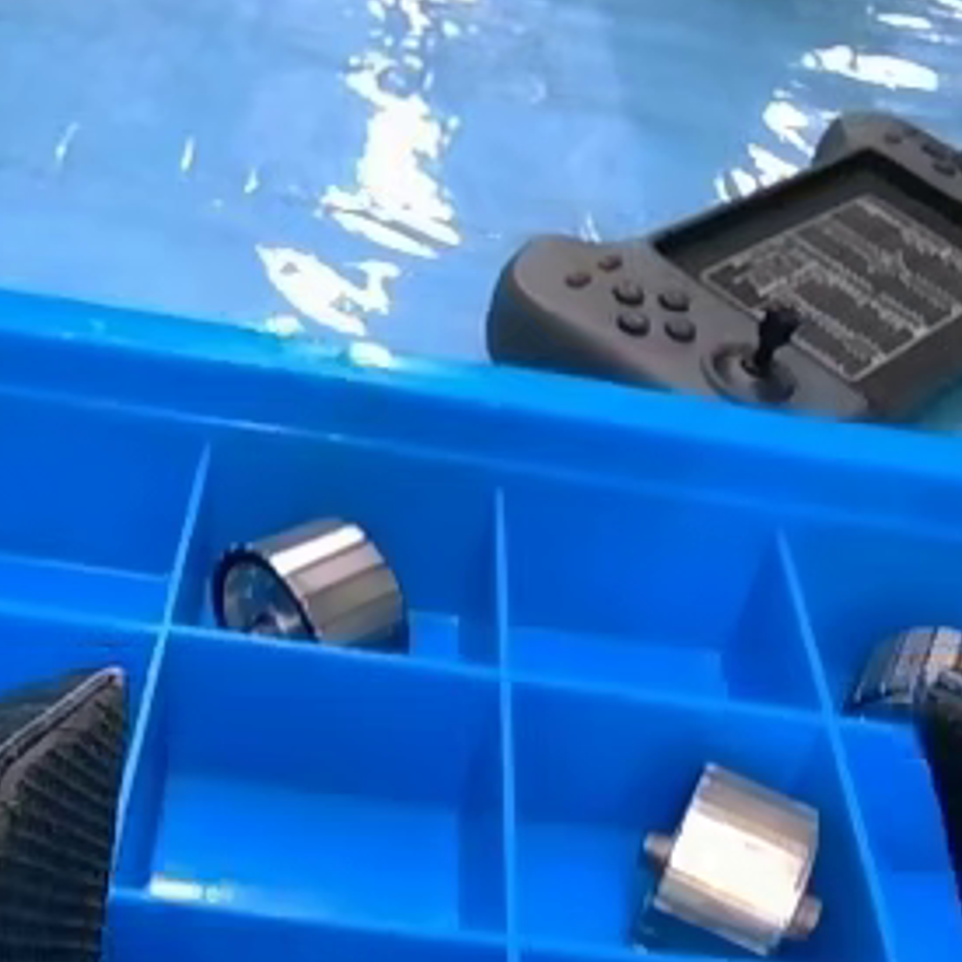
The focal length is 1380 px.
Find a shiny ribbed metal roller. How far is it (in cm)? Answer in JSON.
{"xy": [313, 582], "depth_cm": 22.2}
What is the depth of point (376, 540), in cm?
24.4
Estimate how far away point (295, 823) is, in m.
0.217
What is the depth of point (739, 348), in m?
0.305
